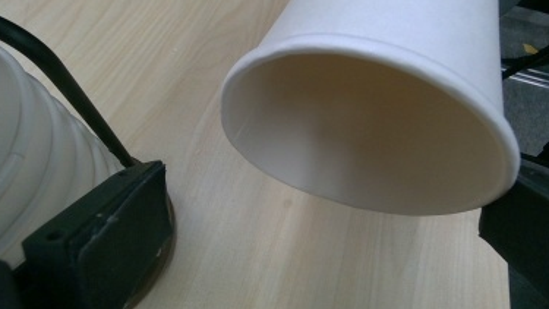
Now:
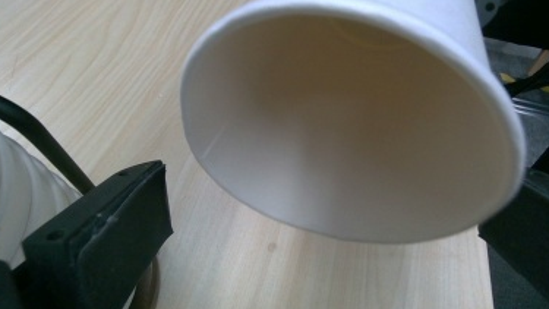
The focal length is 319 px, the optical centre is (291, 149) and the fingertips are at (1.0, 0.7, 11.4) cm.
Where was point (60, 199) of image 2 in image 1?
[81, 140]
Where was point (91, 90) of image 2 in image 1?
[105, 41]
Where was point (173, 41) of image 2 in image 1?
out of view
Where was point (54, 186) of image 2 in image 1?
[75, 126]
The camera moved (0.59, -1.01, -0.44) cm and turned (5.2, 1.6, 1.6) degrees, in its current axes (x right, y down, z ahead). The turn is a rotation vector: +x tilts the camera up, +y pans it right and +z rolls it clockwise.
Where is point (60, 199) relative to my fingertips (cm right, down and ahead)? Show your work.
Match in image 1: (81, 140)
Lens distortion: small
Without the rotation = (81, 140) rotated by (-5.2, -1.6, -1.6) degrees = (68, 175)
Disparity in y = 175 − 199 = -24 px
Pixels from centre = 175 − 149 = 26 px
Depth = (focal length × move down − pixels from centre × move ahead) ÷ disparity = (319 × (-1.01) − 26 × (-0.44)) ÷ (-24) = (-322.19 − (-11.44)) ÷ (-24) = -310.75 ÷ (-24) = 12.9 cm
Right of the camera = (x − centre x) × depth ÷ focal length = (60 − 291) × 12.9 ÷ 319 = -9.3 cm
Down from the camera = (y − centre y) × depth ÷ focal length = (199 − 149) × 12.9 ÷ 319 = 2.0 cm
From the fingertips = (right, down, depth) − fingertips = (-9.3, 2.0, 12.9) − (1.0, 0.7, 11.4) = (-10.3, 1.3, 1.5) cm
Would the fingertips close on that exact spot? no
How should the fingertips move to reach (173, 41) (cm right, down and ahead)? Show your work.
Match in image 1: out of view, so can't triangulate
Depth ≈ 31.8 cm
Right of the camera = (x − centre x) × depth ÷ focal length = (173 − 291) × 31.8 ÷ 319 = -11.8 cm
Down from the camera = (y − centre y) × depth ÷ focal length = (41 − 149) × 31.8 ÷ 319 = -10.8 cm
From the fingertips = (right, down, depth) − fingertips = (-11.8, -10.8, 31.8) − (1.0, 0.7, 11.4) = (-12.8, -11.5, 20.4) cm
Would the fingertips close on that exact spot? no
